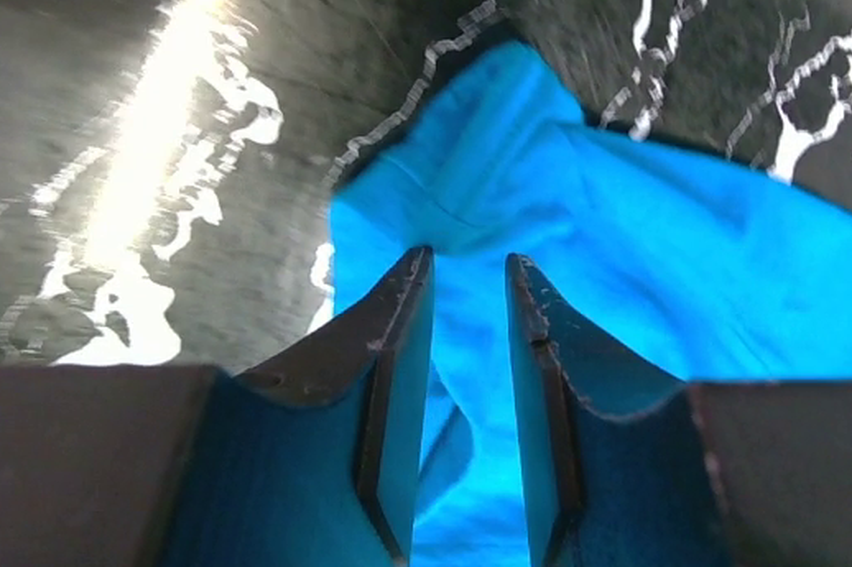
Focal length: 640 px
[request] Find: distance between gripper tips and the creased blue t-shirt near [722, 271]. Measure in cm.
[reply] 10.0 centimeters
